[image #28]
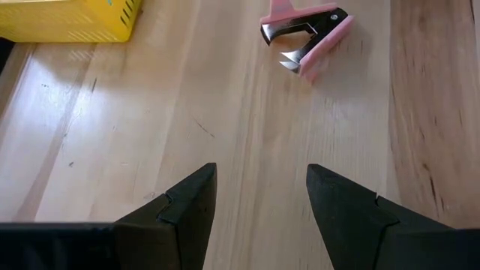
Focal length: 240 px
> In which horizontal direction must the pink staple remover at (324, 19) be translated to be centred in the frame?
left
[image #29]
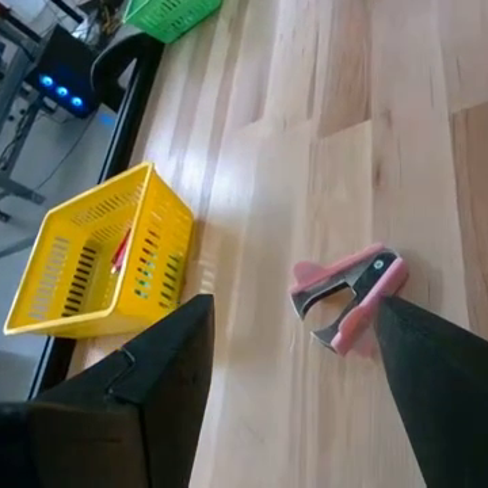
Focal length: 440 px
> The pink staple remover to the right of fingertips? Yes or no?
Yes.
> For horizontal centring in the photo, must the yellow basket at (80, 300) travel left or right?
right
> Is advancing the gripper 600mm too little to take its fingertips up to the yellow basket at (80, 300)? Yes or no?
No.
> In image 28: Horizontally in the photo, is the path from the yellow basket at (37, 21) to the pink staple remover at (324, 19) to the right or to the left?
right
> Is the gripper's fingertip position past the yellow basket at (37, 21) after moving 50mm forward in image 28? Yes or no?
No.
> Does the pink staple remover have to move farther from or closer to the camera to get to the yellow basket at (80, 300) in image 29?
farther
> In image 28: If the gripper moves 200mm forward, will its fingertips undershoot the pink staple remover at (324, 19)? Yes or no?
No.
